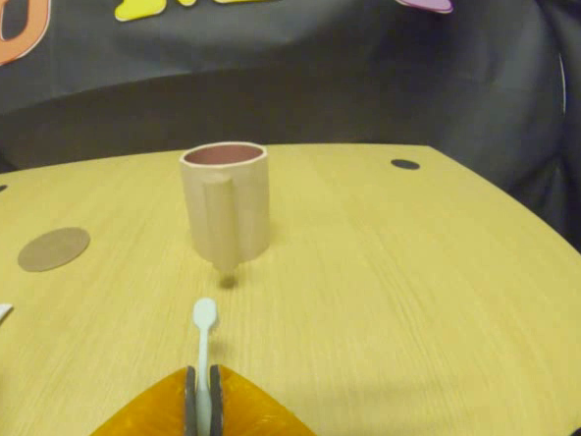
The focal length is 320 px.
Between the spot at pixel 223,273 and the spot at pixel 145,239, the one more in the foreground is the spot at pixel 223,273.
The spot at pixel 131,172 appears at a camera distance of 50 cm.
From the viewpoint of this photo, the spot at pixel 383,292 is 24 cm away.
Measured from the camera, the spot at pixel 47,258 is 25 cm away.
